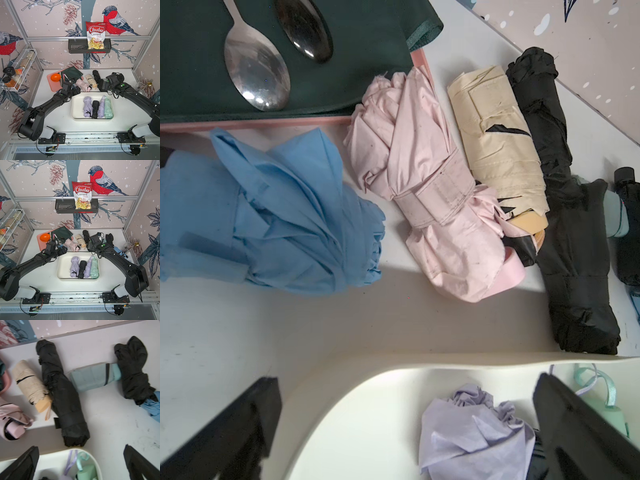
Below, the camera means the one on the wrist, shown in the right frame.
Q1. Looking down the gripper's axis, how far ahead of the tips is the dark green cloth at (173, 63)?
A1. 12.5 centimeters

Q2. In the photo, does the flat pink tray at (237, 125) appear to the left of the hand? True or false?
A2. True

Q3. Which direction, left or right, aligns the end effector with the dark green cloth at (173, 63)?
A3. Left

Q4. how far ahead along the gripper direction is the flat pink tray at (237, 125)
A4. 12.0 centimeters

